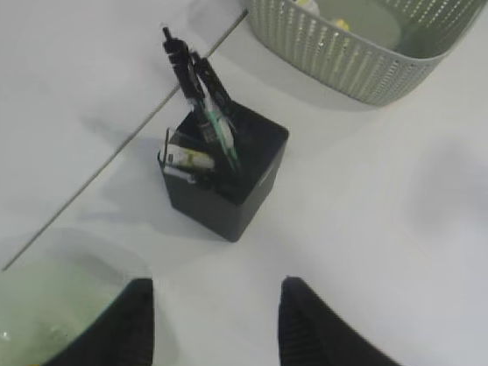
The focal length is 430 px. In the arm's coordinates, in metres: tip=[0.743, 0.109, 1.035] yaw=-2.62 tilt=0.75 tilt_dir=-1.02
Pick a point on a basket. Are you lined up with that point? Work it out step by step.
Basket: pixel (376, 73)
Where the gripper would land if lowered vertically: (217, 348)
Error right in the picture ≈ 0.142 m
Error up in the picture ≈ 0.235 m
Picture right, in the arm's axes = (cos(yaw), sin(yaw)) = (cos(-2.62), sin(-2.62)) = (-0.867, -0.498)
Picture up, in the arm's axes = (-sin(yaw), cos(yaw)) = (0.498, -0.867)
Move = error right * picture right + error up * picture up = 0.142 * (-0.867, -0.498) + 0.235 * (0.498, -0.867) = (-0.006, -0.274) m
New position = tip + move = (0.743, 0.109) + (-0.006, -0.274) = (0.737, -0.165) m
Distance to move = sqrt((-0.006)^2 + (-0.274)^2) = 0.274 m
Lined up (within 0.02 m)? 0.274 >= 0.02, so no
